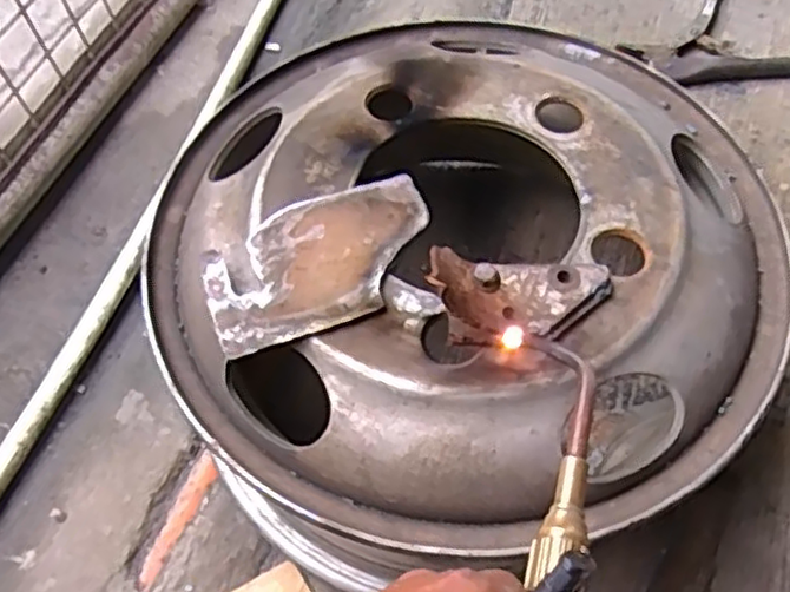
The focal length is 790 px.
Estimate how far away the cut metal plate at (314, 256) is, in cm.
49.3
